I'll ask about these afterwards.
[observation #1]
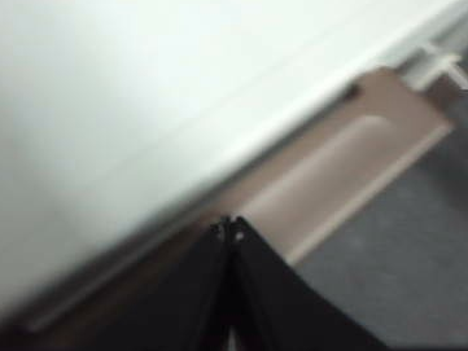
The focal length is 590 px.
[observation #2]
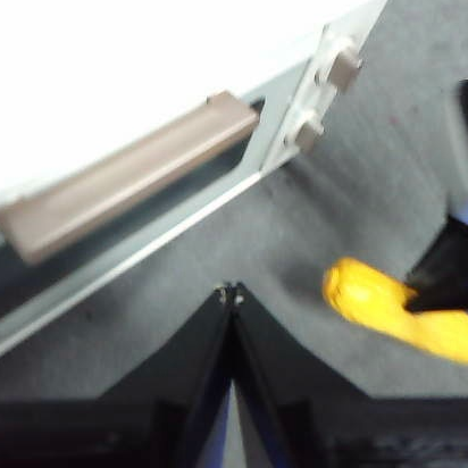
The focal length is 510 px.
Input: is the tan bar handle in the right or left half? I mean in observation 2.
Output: left
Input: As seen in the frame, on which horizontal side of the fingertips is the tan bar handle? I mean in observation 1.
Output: right
